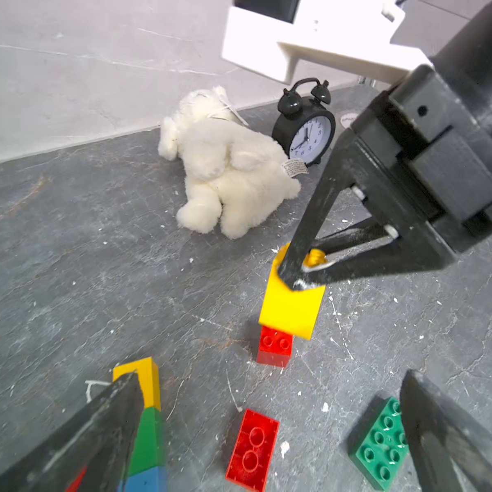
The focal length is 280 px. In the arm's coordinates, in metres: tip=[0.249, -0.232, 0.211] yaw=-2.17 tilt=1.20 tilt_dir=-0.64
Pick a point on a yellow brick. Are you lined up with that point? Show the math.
Yellow brick: pixel (290, 308)
Where the gripper would land if lowered vertically: (248, 453)
Error right in the image ≈ 0.016 m
Error up in the image ≈ 0.050 m
Image right, in the arm's axes = (cos(yaw), sin(yaw)) = (cos(-2.17), sin(-2.17)) = (-0.564, -0.826)
Image up, in the arm's axes = (-sin(yaw), cos(yaw)) = (0.826, -0.564)
Move = error right · image right + error up · image up = 0.016 · (-0.564, -0.826) + 0.050 · (0.826, -0.564) = (0.032, -0.041) m
New position = tip + move = (0.249, -0.232) + (0.032, -0.041) = (0.281, -0.273) m
Distance to move = √(0.032² + (-0.041)²) = 0.052 m
Lined up (within 0.02 m)? 0.052 ≥ 0.02, so no
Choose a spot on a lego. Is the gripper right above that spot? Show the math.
Lego: pixel (252, 453)
Where the gripper would land if lowered vertically: (248, 453)
Error right in the image ≈ 0.004 m
Error up in the image ≈ 0.000 m
Image right, in the arm's axes = (cos(yaw), sin(yaw)) = (cos(-2.17), sin(-2.17)) = (-0.564, -0.826)
Image up, in the arm's axes = (-sin(yaw), cos(yaw)) = (0.826, -0.564)
Move = error right · image right + error up · image up = 0.004 · (-0.564, -0.826) + 0.000 · (0.826, -0.564) = (-0.002, -0.003) m
New position = tip + move = (0.249, -0.232) + (-0.002, -0.003) = (0.247, -0.235) m
Distance to move = √((-0.002)² + (-0.003)²) = 0.004 m
Lined up (within 0.02 m)? 0.004 < 0.02, so yes
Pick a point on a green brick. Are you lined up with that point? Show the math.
Green brick: pixel (378, 455)
Where the gripper would land if lowered vertically: (248, 453)
Error right in the image ≈ 0.112 m
Error up in the image ≈ 0.000 m
Image right, in the arm's axes = (cos(yaw), sin(yaw)) = (cos(-2.17), sin(-2.17)) = (-0.564, -0.826)
Image up, in the arm's axes = (-sin(yaw), cos(yaw)) = (0.826, -0.564)
Move = error right · image right + error up · image up = 0.112 · (-0.564, -0.826) + 0.000 · (0.826, -0.564) = (-0.063, -0.093) m
New position = tip + move = (0.249, -0.232) + (-0.063, -0.093) = (0.186, -0.325) m
Distance to move = √((-0.063)² + (-0.093)²) = 0.112 m
Lined up (within 0.02 m)? 0.112 ≥ 0.02, so no
